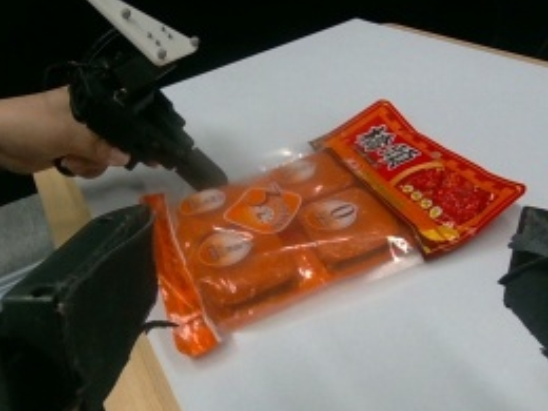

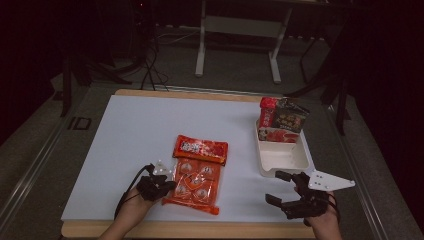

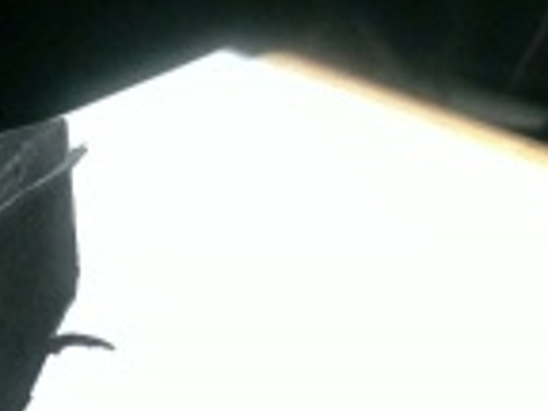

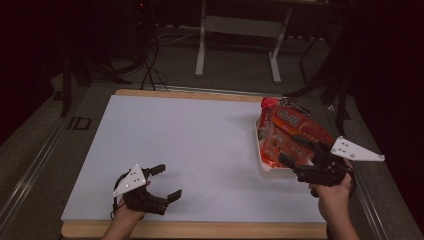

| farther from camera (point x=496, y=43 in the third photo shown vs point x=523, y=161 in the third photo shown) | Point x=496, y=43 in the third photo shown. |
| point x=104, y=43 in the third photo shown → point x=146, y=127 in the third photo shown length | 82.4cm. |
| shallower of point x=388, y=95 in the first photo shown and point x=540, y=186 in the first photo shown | Point x=540, y=186 in the first photo shown. |
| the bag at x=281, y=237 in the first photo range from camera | 32.5cm. |
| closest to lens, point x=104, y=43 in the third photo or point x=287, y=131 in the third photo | Point x=287, y=131 in the third photo. |
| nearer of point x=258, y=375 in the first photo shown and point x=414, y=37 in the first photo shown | Point x=258, y=375 in the first photo shown. |
